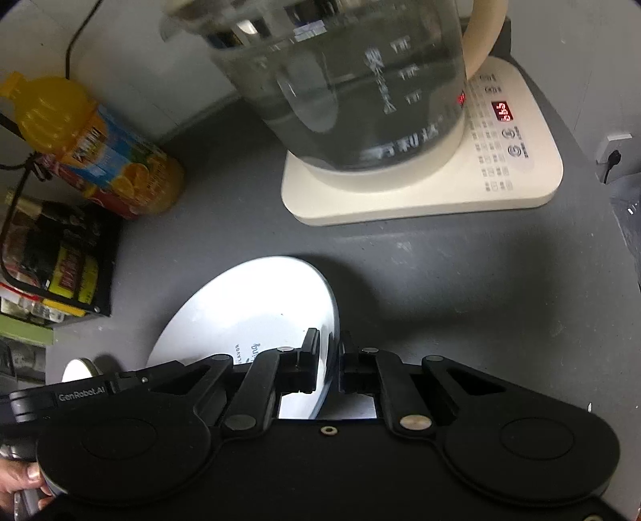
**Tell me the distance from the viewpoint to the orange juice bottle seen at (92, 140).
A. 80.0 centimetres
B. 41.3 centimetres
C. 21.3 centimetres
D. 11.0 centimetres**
C

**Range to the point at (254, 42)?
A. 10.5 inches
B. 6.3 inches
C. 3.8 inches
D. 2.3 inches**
C

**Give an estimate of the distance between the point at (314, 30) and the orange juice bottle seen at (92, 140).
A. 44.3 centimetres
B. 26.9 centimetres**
B

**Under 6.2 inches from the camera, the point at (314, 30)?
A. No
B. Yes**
B

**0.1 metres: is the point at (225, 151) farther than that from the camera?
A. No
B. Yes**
B

